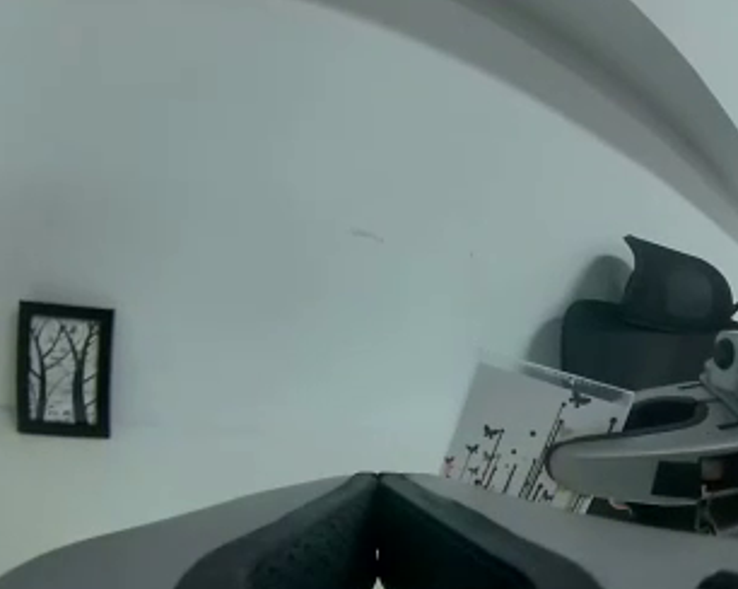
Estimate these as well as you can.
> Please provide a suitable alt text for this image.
A gripper's view of a pale surface with a framed tree picture on one side and assorted objects on the other.
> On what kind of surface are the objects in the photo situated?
A plain, pale surface
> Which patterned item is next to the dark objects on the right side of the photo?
A white item with butterfly designs
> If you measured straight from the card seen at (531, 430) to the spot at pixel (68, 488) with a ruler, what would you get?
54.7 centimeters.
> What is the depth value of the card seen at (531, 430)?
17.8 centimeters.
